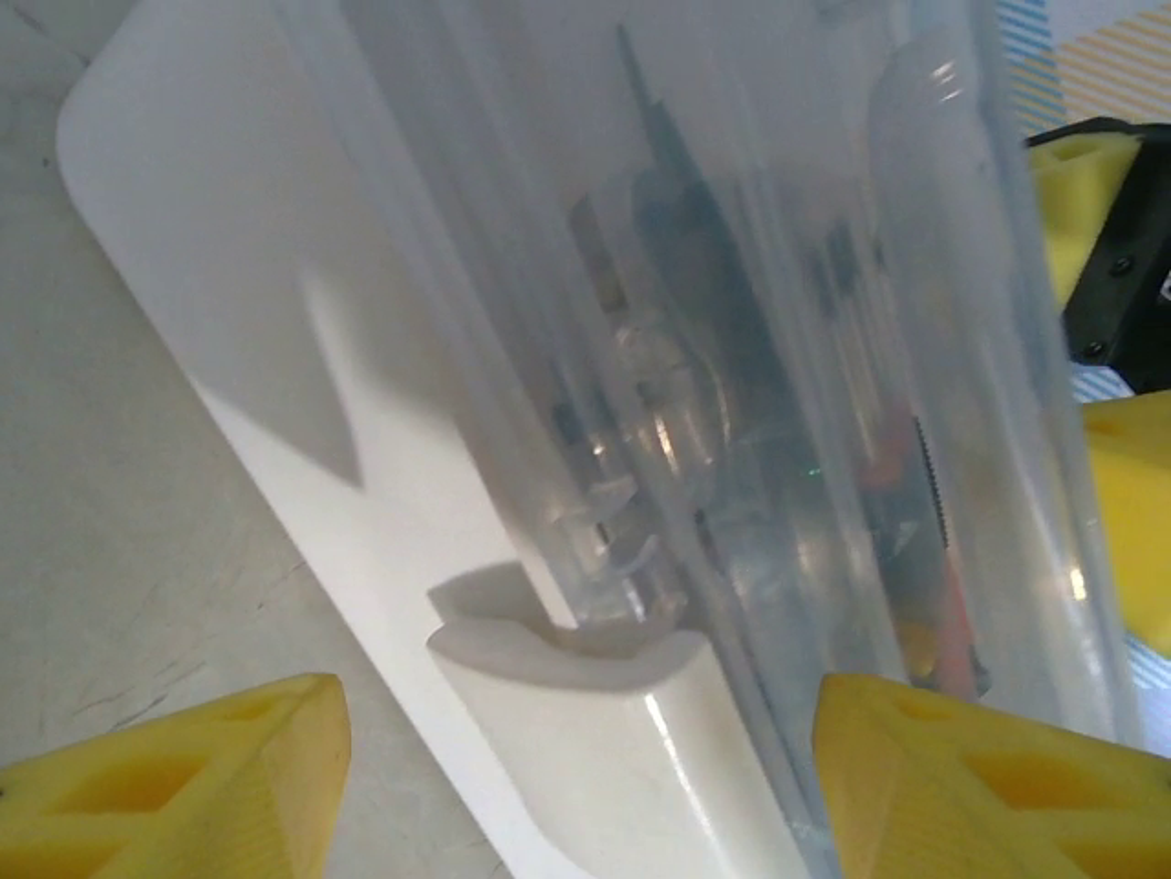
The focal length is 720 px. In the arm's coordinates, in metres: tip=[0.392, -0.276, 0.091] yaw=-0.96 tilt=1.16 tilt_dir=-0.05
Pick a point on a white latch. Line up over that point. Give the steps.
White latch: pixel (604, 733)
Going straight down, the gripper lands at: (581, 714)
Gap right in the image: about 0.001 m
Gap up in the image: about -0.002 m
Image right, in the arm's axes = (cos(yaw), sin(yaw)) = (cos(-0.96), sin(-0.96)) = (0.574, -0.819)
Image up, in the arm's axes = (-sin(yaw), cos(yaw)) = (0.819, 0.574)
Move = gap right * image right + gap up * image up = 0.001 * (0.574, -0.819) + (-0.002) * (0.819, 0.574) = (-0.001, -0.002) m
Goal = tip + move = (0.392, -0.276) + (-0.001, -0.002) = (0.391, -0.278) m
Distance to move = sqrt((-0.001)^2 + (-0.002)^2) = 0.002 m
Lined up to begin with (within 0.02 m)? 0.002 < 0.02, so yes
